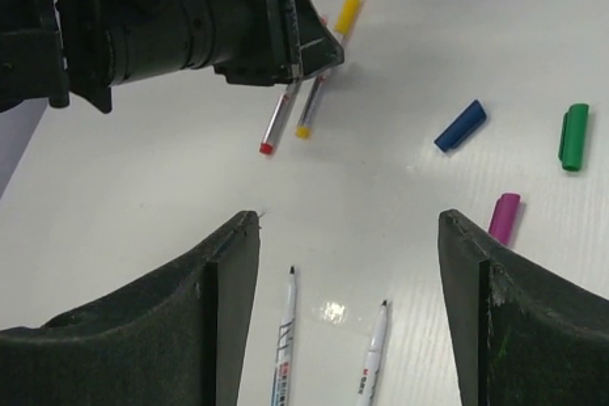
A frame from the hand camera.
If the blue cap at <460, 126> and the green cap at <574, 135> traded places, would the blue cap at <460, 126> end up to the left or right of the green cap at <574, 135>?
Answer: right
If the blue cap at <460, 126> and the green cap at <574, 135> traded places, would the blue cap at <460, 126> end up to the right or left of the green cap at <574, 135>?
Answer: right
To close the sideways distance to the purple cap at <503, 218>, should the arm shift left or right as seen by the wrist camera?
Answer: right
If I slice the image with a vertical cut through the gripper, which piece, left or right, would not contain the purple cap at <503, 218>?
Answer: left
